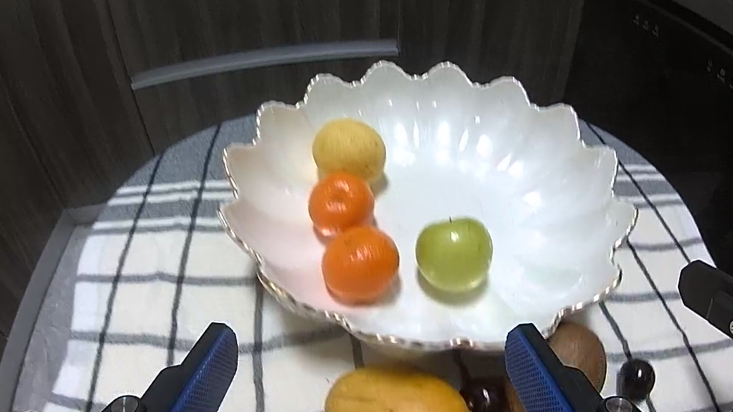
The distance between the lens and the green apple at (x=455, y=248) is 8.7 inches.
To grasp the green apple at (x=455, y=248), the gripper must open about 1.8 inches.
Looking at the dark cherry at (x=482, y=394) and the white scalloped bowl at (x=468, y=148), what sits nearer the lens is the dark cherry.
